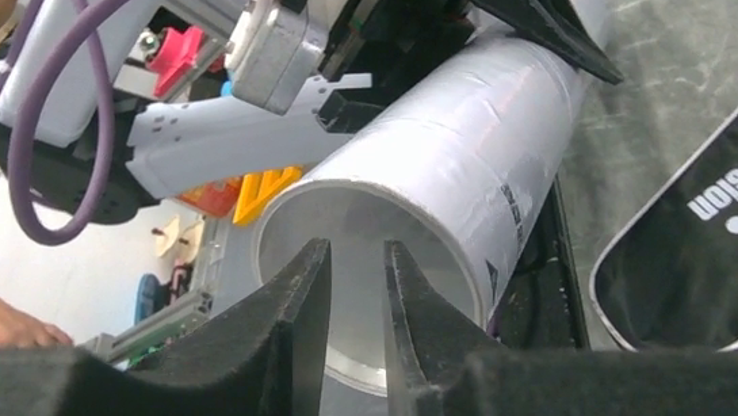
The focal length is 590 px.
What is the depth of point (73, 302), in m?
2.362
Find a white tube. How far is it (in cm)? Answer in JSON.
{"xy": [436, 180], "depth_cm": 15.0}
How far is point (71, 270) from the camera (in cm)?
239.7
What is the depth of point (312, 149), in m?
0.447
